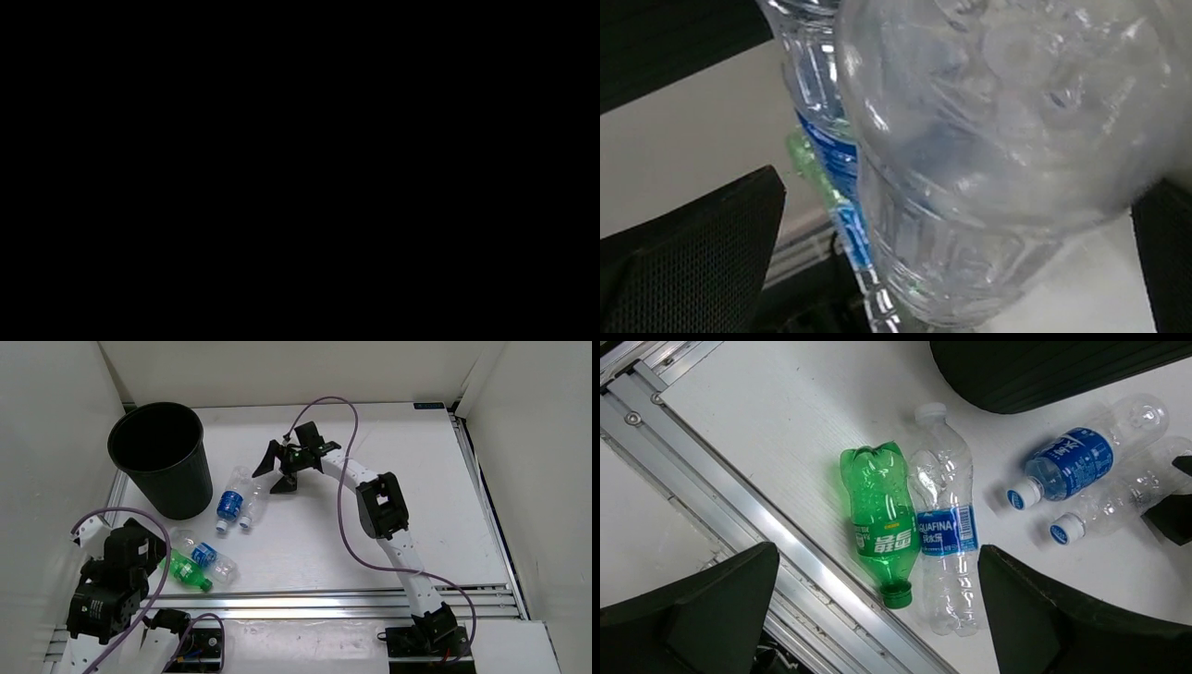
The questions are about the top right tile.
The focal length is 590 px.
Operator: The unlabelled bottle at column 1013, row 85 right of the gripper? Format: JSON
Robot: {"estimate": true}
